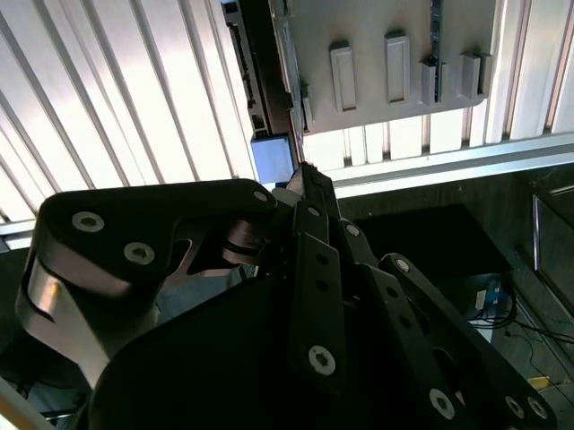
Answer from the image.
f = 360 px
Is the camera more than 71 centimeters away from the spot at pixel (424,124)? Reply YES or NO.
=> NO
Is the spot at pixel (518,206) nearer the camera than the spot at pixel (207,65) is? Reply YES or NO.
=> NO
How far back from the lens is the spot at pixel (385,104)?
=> 33 centimeters
